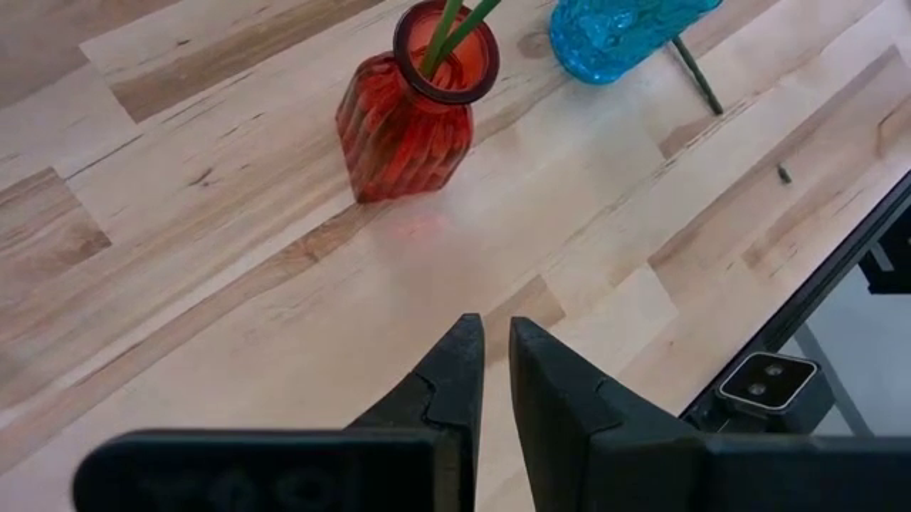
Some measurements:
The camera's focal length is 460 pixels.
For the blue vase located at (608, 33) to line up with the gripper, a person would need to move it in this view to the left.
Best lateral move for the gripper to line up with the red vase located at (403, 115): left.
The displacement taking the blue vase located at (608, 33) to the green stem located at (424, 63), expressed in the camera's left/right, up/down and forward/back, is 96 mm left, 58 mm down and 96 mm back.
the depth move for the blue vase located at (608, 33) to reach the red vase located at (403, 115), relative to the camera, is closer
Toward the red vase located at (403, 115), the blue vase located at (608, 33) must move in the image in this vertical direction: down.
